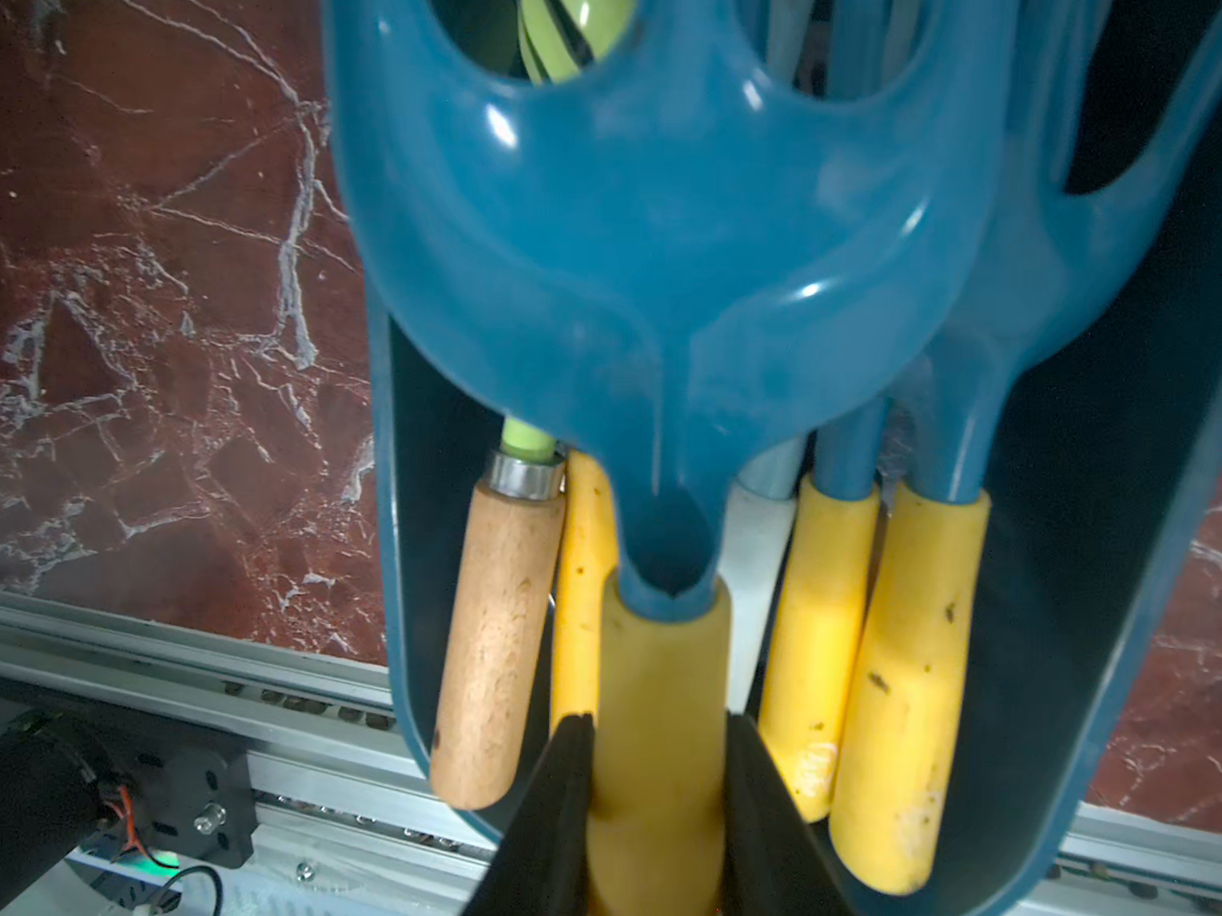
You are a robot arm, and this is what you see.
As the frame is displayed, does the dark teal storage box at <1040, 713> sit down or up from the wooden handle at <513, 527>?
down
Quick check: is the wooden handle at <513, 527> less than 3.7 cm wide?
yes
Should the dark teal storage box at <1040, 713> be moved right or left so that it lands in the horizontal middle of the photo?
left
To bring the dark teal storage box at <1040, 713> to the wooden handle at <513, 527>, is the motion to the right or to the left in the image?
left
